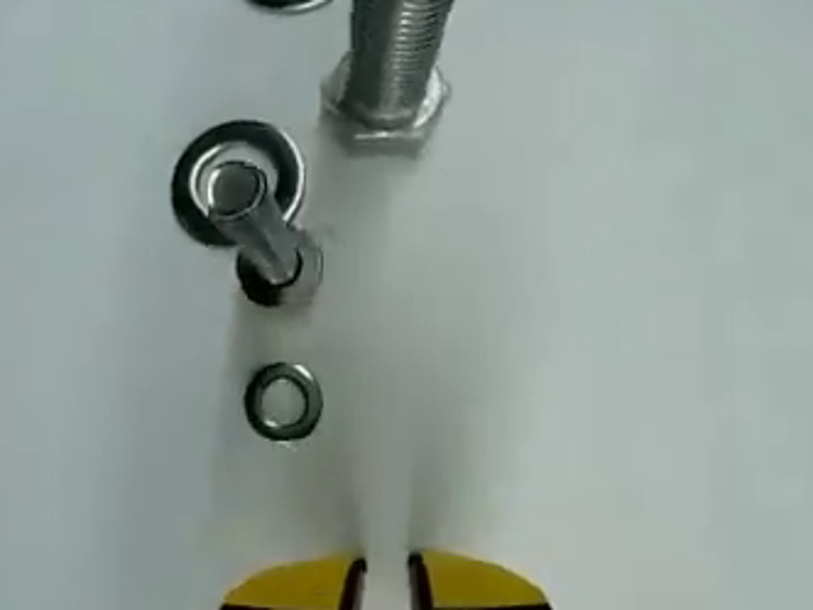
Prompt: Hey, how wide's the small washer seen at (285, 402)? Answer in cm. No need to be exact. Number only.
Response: 2

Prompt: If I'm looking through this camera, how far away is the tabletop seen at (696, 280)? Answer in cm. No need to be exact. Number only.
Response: 13

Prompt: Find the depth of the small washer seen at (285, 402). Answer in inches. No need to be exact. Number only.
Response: 5

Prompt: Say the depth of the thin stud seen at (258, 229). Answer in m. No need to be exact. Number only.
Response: 0.08

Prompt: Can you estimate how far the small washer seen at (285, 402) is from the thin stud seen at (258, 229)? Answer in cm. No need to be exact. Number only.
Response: 6

